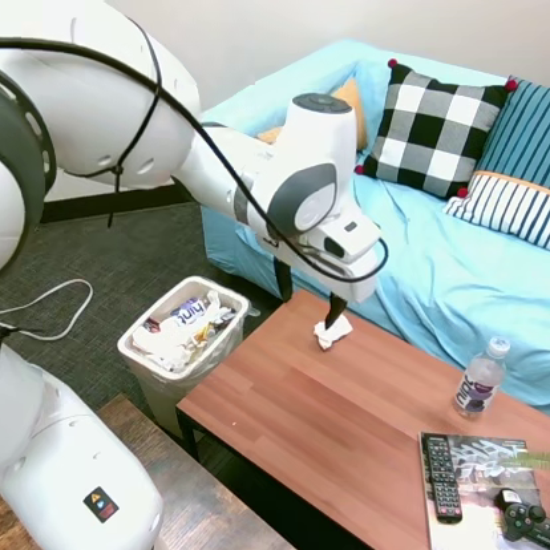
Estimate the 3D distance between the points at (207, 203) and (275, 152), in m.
0.10
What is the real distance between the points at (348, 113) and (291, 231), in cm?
14.5
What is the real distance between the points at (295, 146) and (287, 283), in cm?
29.5
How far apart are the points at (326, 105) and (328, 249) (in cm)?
17.4
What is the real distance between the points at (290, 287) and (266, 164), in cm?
30.6
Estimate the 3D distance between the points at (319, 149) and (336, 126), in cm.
3.2
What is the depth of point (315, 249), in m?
0.71
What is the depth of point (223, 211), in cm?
60.0
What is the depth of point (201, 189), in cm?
59.6
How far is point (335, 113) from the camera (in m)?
0.56
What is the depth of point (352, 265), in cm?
65.8
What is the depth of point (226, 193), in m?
0.57
